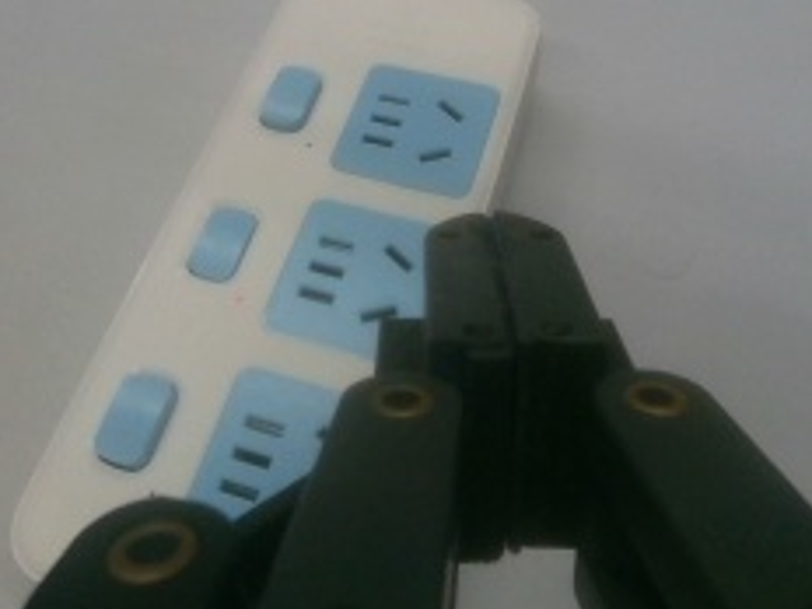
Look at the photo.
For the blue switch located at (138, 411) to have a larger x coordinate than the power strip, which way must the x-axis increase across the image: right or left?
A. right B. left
B.
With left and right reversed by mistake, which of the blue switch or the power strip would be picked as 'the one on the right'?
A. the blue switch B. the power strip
A.
